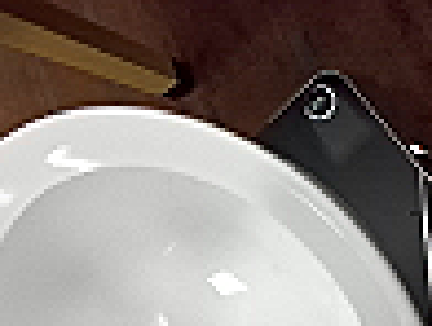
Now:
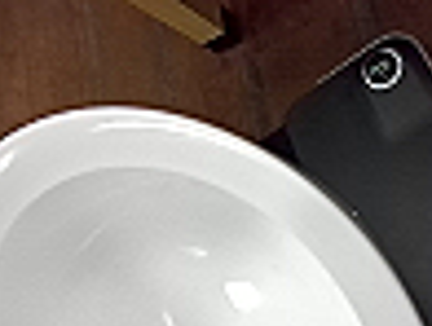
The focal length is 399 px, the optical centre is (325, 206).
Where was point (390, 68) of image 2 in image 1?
[326, 102]
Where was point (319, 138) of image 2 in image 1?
hidden
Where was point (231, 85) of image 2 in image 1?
hidden
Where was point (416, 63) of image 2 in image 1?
[347, 96]
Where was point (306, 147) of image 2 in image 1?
hidden
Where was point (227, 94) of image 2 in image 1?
hidden
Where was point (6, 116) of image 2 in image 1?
out of view
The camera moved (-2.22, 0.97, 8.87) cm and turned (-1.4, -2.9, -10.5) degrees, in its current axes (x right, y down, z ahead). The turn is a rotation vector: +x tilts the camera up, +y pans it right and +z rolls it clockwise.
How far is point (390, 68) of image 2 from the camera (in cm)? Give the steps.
In image 1: (326, 102)
Lens distortion: small
With the camera's turn undone = (326, 102) rotated by (1.4, 2.9, 10.5) degrees = (366, 95)
Parallax in y = 95 - 68 = 27 px
Pixels from centre = 95 - 206 = -111 px
Depth = (focal length × move down - pixels from centre × move ahead) / parallax = (399 × 0.97 - (-111) × 8.87) / 27 = (387.03 - (-984.57)) / 27 = 1371.6 / 27 = 50.8 cm
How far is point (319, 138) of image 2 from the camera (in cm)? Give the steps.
In image 1: hidden, so can't triangulate
Depth ≈ 56.8 cm
